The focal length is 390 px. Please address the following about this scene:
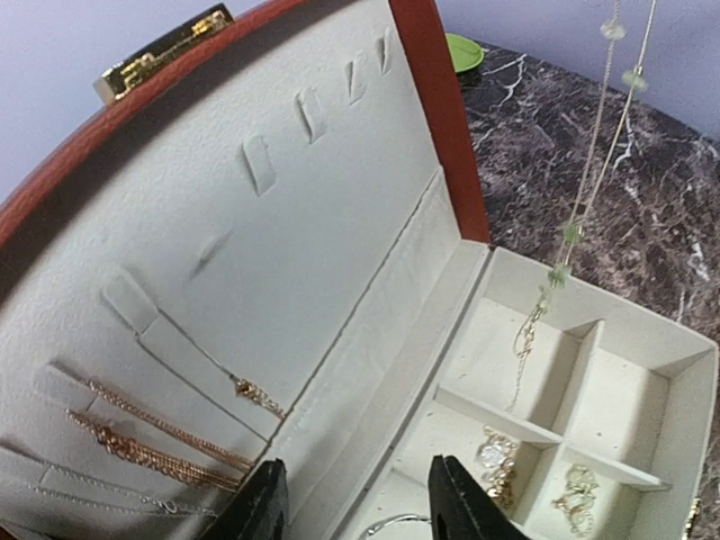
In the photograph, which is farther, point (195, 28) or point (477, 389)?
point (477, 389)

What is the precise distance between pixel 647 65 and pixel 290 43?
0.611 m

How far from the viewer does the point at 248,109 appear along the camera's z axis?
0.315 feet

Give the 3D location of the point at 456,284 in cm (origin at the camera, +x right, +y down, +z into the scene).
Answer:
(6.0, 0.7, 21.4)

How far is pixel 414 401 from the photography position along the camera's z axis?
0.592ft

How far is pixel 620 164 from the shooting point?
0.333 meters

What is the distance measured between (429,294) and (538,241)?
0.473 feet

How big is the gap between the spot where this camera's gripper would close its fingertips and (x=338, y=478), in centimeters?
8.2

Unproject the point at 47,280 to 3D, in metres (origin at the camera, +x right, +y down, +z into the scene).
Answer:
(-0.063, 0.002, 0.063)

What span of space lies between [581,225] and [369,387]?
0.248 meters

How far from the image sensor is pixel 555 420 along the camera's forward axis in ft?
0.686

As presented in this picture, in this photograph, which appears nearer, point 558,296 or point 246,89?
point 246,89

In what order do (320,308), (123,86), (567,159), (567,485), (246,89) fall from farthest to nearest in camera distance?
(567,159), (567,485), (320,308), (246,89), (123,86)

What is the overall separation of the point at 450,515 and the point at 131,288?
9.1 cm

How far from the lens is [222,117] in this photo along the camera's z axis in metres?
0.090

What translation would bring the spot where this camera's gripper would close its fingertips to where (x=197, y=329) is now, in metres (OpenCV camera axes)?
(-0.044, -0.038, 0.007)

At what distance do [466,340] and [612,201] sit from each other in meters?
0.214

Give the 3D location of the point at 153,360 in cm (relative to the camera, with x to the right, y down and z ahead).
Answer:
(-5.1, 2.3, 8.9)

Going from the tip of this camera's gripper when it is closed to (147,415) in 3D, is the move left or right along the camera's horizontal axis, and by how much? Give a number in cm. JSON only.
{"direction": "left", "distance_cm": 5.7}

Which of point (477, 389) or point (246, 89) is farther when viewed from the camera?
point (477, 389)

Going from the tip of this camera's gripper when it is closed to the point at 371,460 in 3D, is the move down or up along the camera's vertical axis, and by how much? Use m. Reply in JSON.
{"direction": "down", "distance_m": 0.034}

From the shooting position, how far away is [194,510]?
106 millimetres

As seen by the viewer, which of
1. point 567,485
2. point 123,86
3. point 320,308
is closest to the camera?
point 123,86

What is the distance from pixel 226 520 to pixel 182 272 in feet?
0.197

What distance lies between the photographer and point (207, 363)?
0.104 m

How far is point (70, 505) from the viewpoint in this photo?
0.070m

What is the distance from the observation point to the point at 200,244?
0.095 meters
